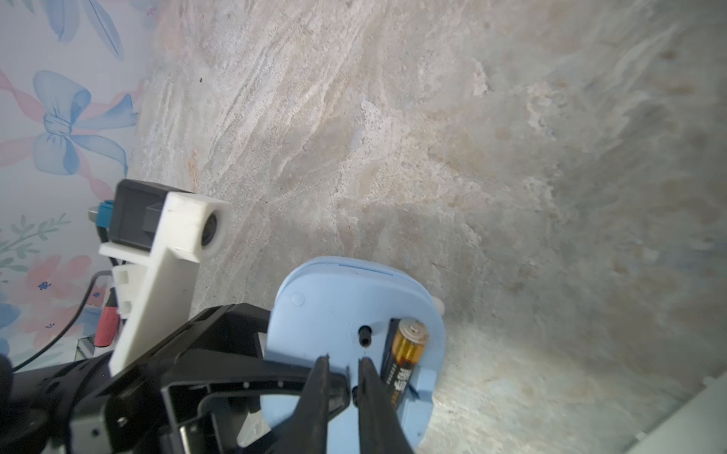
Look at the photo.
Operator: I need to center on the battery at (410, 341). Shift left or right?
Robot: Relative to the gripper, the battery is on the right.
